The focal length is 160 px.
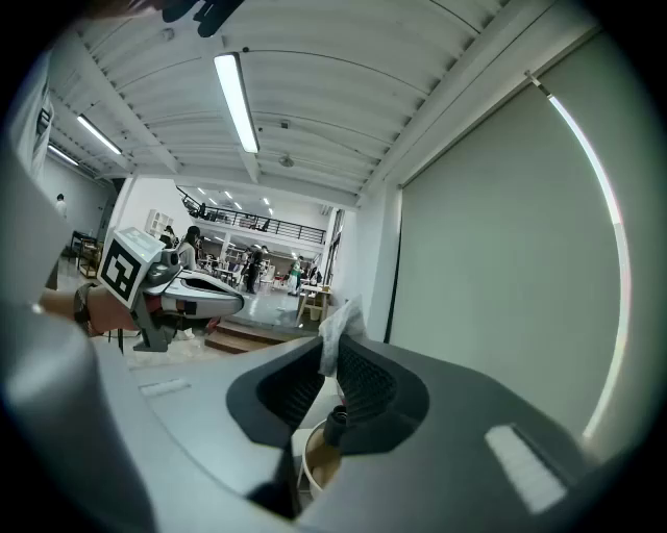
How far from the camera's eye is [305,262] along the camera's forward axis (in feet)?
15.38

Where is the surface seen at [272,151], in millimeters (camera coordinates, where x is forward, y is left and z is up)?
(2008, 905, 1643)

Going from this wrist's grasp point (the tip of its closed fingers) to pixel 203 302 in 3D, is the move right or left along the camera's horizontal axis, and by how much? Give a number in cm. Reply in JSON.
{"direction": "left", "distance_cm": 15.0}

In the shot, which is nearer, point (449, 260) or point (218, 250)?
point (449, 260)

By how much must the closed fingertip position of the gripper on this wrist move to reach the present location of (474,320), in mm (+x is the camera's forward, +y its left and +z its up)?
(610, -844, -298)

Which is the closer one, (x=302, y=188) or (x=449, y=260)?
(x=449, y=260)

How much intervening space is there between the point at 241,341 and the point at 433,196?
3040 mm

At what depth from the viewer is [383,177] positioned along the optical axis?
1.96 meters

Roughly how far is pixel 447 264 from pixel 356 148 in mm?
1724

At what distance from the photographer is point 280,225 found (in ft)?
15.09

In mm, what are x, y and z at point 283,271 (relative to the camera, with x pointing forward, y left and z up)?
(4614, 1467, -307)

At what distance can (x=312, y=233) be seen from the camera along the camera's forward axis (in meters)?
4.66

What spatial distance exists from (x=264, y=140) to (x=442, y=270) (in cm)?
260.2

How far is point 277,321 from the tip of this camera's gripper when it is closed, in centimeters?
326.5

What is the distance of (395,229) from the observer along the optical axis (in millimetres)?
1808

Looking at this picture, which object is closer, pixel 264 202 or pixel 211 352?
pixel 211 352

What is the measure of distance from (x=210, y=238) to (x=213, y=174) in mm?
3009

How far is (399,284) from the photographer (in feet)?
5.38

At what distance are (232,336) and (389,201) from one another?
3000 millimetres

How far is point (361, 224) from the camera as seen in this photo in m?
2.65

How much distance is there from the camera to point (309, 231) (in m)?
4.66

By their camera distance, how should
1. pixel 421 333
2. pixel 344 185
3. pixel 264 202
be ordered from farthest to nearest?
pixel 264 202, pixel 344 185, pixel 421 333

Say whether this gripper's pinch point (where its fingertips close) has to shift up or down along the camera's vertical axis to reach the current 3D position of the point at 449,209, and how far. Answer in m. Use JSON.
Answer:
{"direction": "up", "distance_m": 0.459}

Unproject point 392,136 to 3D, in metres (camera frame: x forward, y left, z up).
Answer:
(1.456, -0.672, 1.406)

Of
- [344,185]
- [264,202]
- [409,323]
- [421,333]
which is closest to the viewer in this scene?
[421,333]

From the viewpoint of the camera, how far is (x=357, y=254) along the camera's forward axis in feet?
8.19

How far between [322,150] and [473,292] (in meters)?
2.27
